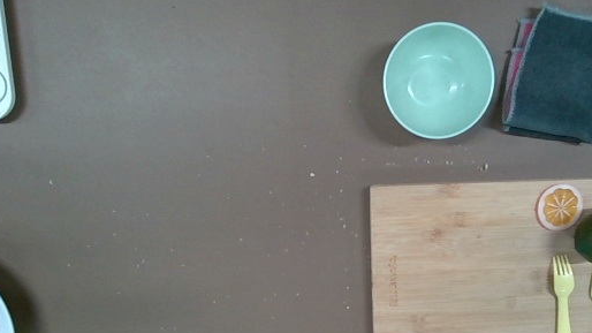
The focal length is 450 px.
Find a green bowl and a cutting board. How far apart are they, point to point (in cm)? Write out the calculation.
Green bowl: pixel (438, 74), depth: about 51.2 cm
Cutting board: pixel (461, 251), depth: about 55.8 cm
Gap across the image: about 21.0 cm
Depth gap = 55.8 - 51.2 = 4.6 cm
Straight-line distance = sqrt(gap across the image^2 + depth gap^2) = sqrt(21.0^2 + 4.6^2) = 21.5 cm
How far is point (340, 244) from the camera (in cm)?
56.8
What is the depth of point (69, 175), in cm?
54.2
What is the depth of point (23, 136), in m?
0.531
